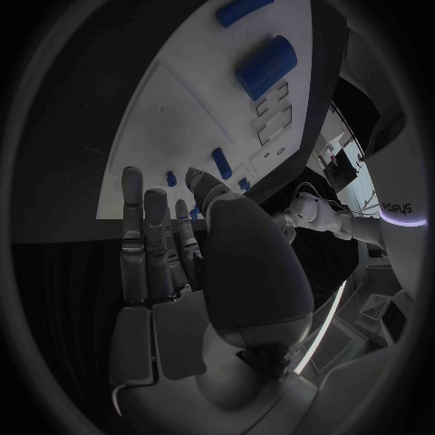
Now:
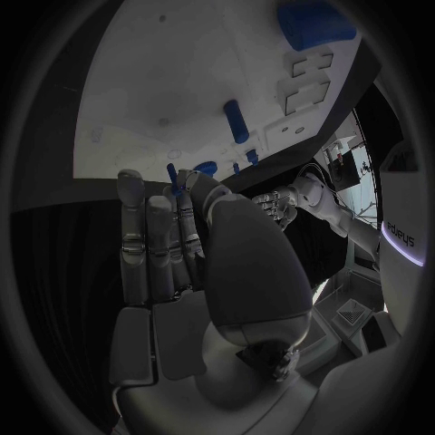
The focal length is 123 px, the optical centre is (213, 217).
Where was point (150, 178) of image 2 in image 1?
hidden
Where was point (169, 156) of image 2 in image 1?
[175, 196]
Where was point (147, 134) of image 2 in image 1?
[157, 183]
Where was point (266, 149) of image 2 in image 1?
[256, 175]
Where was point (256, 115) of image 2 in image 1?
[239, 151]
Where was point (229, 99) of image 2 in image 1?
[214, 148]
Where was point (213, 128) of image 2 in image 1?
[206, 170]
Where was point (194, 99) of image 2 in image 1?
[189, 154]
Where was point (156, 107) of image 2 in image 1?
[163, 164]
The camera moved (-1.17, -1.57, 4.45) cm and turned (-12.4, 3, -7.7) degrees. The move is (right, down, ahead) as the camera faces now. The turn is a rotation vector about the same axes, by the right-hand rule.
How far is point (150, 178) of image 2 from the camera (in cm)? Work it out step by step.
Same point in image 1: hidden, so can't triangulate
Depth ≈ 22.7 cm
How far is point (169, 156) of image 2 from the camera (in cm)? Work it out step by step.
Same point in image 1: (175, 196)
Lens distortion: too large to triangulate
Depth ≈ 18.7 cm
